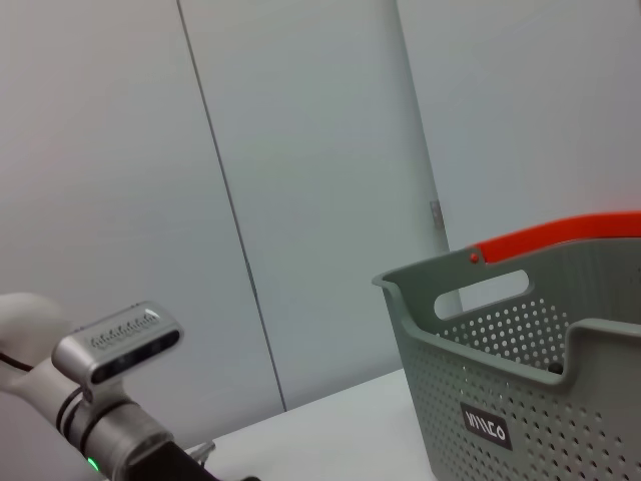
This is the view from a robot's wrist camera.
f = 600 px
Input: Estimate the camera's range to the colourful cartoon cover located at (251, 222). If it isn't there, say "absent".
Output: absent
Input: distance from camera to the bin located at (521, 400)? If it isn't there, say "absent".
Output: 37 centimetres.
